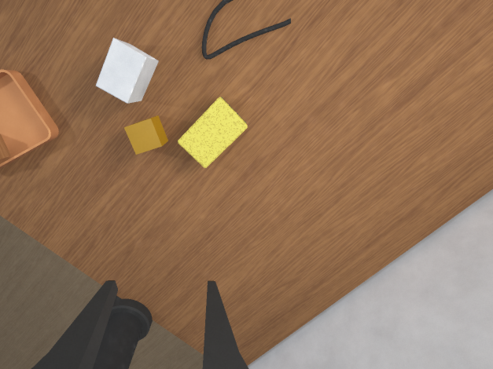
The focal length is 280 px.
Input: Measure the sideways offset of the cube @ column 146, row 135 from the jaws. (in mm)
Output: left by 78 millimeters
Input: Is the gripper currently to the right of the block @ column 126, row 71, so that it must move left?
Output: yes
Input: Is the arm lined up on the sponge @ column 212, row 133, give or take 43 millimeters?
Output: no
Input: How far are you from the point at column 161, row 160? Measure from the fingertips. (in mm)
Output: 333 millimeters
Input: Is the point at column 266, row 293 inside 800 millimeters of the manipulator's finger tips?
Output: yes
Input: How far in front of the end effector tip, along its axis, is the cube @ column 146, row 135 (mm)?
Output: 279 millimeters
